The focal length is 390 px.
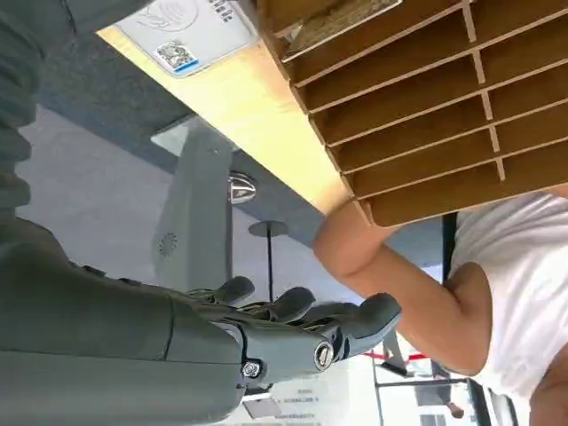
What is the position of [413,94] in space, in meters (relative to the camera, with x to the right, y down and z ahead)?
(0.082, -0.075, 0.243)

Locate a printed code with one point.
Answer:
[175, 57]

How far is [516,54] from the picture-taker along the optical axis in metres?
0.216

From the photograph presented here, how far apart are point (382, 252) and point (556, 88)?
0.419 m

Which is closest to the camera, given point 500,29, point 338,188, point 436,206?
point 500,29

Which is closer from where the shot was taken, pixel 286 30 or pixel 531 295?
pixel 286 30

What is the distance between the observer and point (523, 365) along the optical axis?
613mm

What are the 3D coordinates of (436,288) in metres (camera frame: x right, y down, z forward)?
(0.253, 0.126, 0.634)

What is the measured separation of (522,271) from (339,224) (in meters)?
0.317

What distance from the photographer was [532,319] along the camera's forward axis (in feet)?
2.009

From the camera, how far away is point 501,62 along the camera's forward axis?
0.219 metres

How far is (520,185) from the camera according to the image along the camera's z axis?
10.30 inches

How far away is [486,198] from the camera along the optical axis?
270 millimetres

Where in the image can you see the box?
[477, 106]

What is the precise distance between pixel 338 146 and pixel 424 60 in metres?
0.087

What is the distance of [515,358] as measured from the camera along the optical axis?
61.4cm

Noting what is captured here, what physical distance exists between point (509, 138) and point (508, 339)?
49.6 centimetres

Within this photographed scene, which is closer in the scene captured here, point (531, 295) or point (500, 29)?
point (500, 29)

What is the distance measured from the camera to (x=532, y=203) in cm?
65.0
